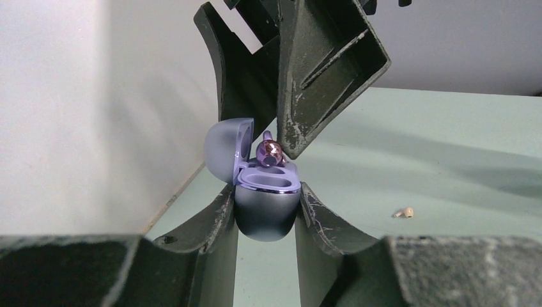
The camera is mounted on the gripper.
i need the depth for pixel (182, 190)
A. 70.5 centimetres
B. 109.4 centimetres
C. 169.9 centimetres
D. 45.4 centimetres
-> A.
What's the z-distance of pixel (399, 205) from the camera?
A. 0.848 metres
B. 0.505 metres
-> B.
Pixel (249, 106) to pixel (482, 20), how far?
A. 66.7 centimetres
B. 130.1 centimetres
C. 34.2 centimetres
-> A.
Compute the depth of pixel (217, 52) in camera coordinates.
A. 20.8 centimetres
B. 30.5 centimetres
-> A.
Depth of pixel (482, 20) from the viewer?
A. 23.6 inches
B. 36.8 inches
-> A.
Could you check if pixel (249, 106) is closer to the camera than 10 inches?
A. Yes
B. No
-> A.
